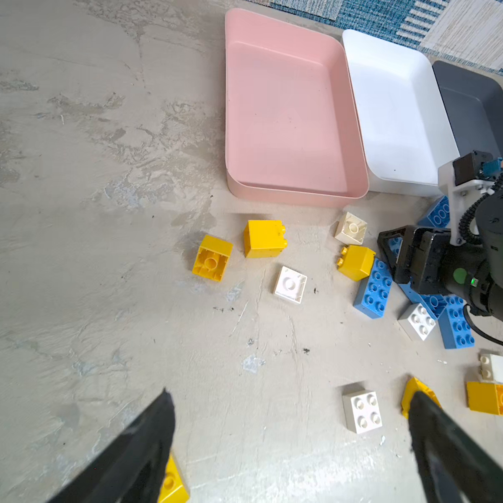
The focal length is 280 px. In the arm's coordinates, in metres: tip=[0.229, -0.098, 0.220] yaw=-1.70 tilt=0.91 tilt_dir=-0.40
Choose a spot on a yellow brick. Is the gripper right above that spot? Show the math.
Yellow brick: pixel (263, 234)
Going straight down, the gripper lands at: (220, 382)
Gap right in the image ≈ 0.030 m
Gap up in the image ≈ 0.137 m
Image right, in the arm's axes = (cos(yaw), sin(yaw)) = (cos(-1.70), sin(-1.70)) = (-0.129, -0.992)
Image up, in the arm's axes = (-sin(yaw), cos(yaw)) = (0.992, -0.129)
Move = gap right × image right + gap up × image up = 0.030 × (-0.129, -0.992) + 0.137 × (0.992, -0.129) = (0.132, -0.047) m
Goal = tip + move = (0.229, -0.098) + (0.132, -0.047) = (0.361, -0.145) m
Length of the move = √(0.132² + (-0.047)²) = 0.140 m
Lined up (within 0.02 m)? 0.140 ≥ 0.02, so no
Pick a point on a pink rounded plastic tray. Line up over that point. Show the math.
Pink rounded plastic tray: pixel (294, 143)
Going straight down, the gripper lands at: (220, 382)
Gap right in the image ≈ 0.076 m
Gap up in the image ≈ 0.285 m
Image right, in the arm's axes = (cos(yaw), sin(yaw)) = (cos(-1.70), sin(-1.70)) = (-0.129, -0.992)
Image up, in the arm's axes = (-sin(yaw), cos(yaw)) = (0.992, -0.129)
Move = gap right × image right + gap up × image up = 0.076 × (-0.129, -0.992) + 0.285 × (0.992, -0.129) = (0.273, -0.112) m
Goal = tip + move = (0.229, -0.098) + (0.273, -0.112) = (0.502, -0.210) m
Length of the move = √(0.273² + (-0.112)²) = 0.295 m
Lined up already (within 0.02 m)? 0.295 ≥ 0.02, so no
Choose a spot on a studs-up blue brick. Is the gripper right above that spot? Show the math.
Studs-up blue brick: pixel (375, 287)
Going straight down, the gripper lands at: (220, 382)
Gap right in the image ≈ 0.174 m
Gap up in the image ≈ 0.096 m
Image right, in the arm's axes = (cos(yaw), sin(yaw)) = (cos(-1.70), sin(-1.70)) = (-0.129, -0.992)
Image up, in the arm's axes = (-sin(yaw), cos(yaw)) = (0.992, -0.129)
Move = gap right × image right + gap up × image up = 0.174 × (-0.129, -0.992) + 0.096 × (0.992, -0.129) = (0.073, -0.185) m
Goal = tip + move = (0.229, -0.098) + (0.073, -0.185) = (0.302, -0.283) m
Length of the move = √(0.073² + (-0.185)²) = 0.199 m
Lined up (within 0.02 m)? 0.199 ≥ 0.02, so no
